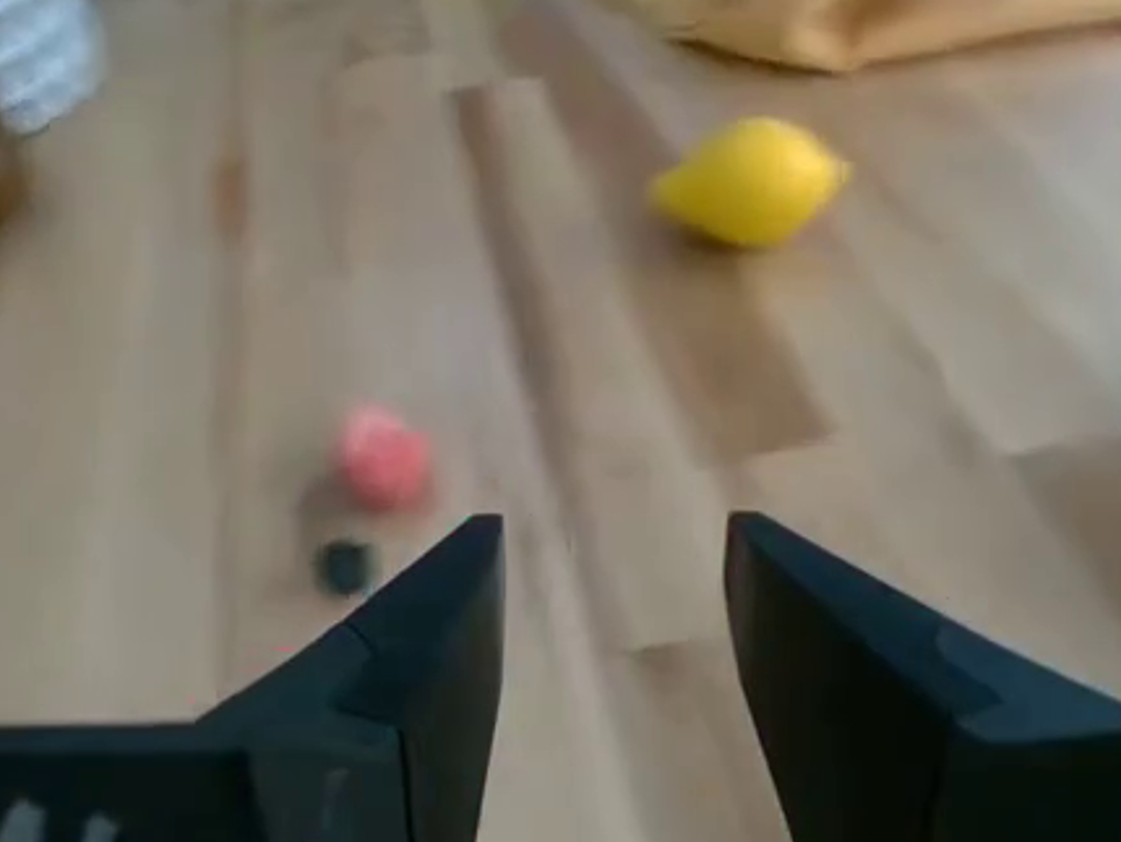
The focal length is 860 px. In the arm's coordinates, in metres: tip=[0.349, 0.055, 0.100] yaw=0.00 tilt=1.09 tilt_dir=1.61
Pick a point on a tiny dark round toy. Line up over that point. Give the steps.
Tiny dark round toy: pixel (348, 556)
Where the gripper would land: (632, 820)
Gap right in the image: about -0.072 m
Gap up in the image: about 0.063 m
Image right, in the arm's axes = (cos(yaw), sin(yaw)) = (cos(0.00), sin(0.00)) = (1.000, 0.000)
Image up, in the arm's axes = (-sin(yaw), cos(yaw)) = (0.000, 1.000)
Move = gap right * image right + gap up * image up = -0.072 * (1.000, 0.000) + 0.063 * (0.000, 1.000) = (-0.072, 0.063) m
Target = tip + move = (0.349, 0.055) + (-0.072, 0.063) = (0.277, 0.118) m
Distance to move = sqrt((-0.072)^2 + 0.063^2) = 0.096 m
Lined up to begin with (within 0.02 m)? 0.096 >= 0.02, so no
